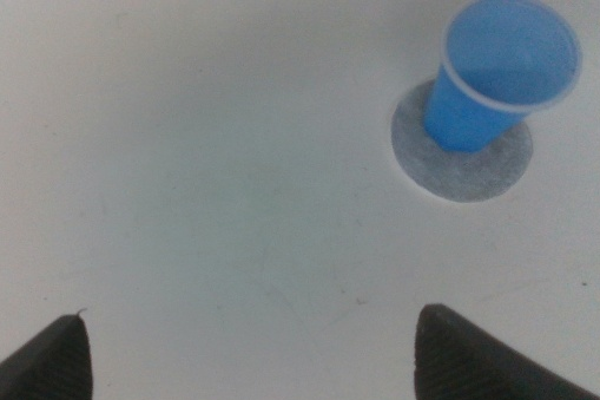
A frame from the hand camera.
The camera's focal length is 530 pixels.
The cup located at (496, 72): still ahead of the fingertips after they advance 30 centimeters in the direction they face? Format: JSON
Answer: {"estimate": false}
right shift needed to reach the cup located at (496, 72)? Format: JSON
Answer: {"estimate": true}
